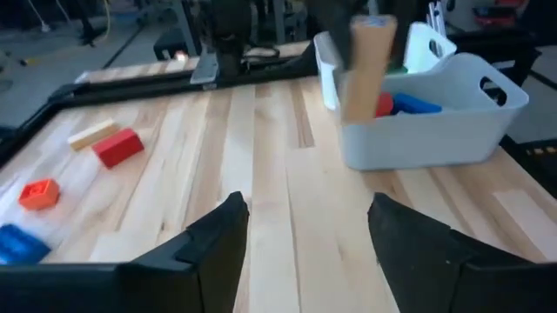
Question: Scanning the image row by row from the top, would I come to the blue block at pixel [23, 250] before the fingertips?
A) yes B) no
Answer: B

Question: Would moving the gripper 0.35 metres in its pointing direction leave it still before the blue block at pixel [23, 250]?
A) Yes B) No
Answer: B

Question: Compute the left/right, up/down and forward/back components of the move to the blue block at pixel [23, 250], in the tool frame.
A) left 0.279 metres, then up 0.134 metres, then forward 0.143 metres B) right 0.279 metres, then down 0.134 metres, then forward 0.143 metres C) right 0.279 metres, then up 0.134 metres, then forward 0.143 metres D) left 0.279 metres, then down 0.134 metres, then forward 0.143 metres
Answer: D

